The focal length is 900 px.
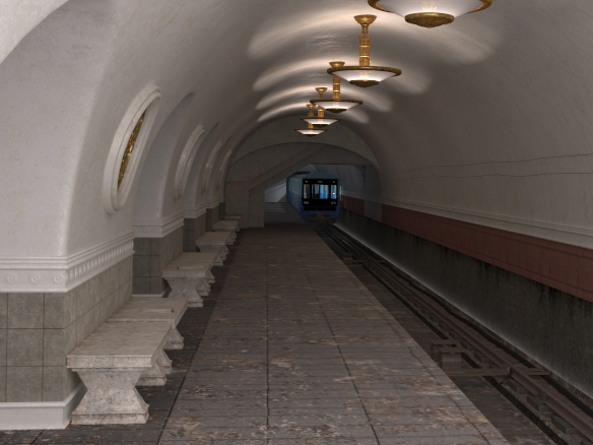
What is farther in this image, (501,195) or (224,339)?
(501,195)

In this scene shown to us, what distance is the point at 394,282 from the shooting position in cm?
2419

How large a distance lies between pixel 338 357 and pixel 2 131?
14.0ft

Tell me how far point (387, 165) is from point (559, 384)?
1709 cm

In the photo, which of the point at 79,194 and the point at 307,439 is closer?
the point at 307,439

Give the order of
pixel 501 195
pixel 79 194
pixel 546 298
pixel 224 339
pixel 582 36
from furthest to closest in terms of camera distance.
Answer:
pixel 501 195, pixel 546 298, pixel 224 339, pixel 582 36, pixel 79 194

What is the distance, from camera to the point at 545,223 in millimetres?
13116

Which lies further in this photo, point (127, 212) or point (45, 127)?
point (127, 212)

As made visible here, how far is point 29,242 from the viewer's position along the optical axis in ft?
21.8

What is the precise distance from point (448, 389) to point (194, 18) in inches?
153

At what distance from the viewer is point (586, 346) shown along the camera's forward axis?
38.7ft

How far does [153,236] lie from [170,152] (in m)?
1.17

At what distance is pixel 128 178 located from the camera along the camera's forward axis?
8659mm

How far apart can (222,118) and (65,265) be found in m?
10.9

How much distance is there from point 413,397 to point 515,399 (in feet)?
15.9

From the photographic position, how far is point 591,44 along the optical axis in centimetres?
892

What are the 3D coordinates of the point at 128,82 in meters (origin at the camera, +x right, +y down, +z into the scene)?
(-1.31, -1.10, 7.15)

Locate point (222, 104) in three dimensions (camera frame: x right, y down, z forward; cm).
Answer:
(-123, -199, 1522)

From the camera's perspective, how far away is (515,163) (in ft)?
46.8

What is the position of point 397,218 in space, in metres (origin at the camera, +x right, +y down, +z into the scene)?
(3.20, -0.11, 28.37)

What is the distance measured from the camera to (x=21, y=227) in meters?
6.63

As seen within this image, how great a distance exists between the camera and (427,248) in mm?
23535

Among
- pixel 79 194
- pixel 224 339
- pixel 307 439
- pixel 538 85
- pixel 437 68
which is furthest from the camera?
pixel 437 68
